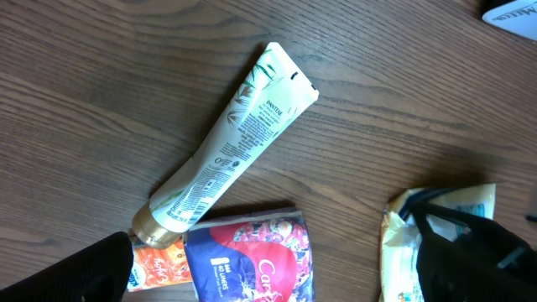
Input: Which of the small orange packet at (161, 269) or the white shampoo tube would a right-to-left scan of the image pass over second?
Output: the small orange packet
Input: If the small orange packet at (161, 269) is going to bump into the white shampoo tube by moving sideways, it has to move which way in the picture, right or left?
Output: right
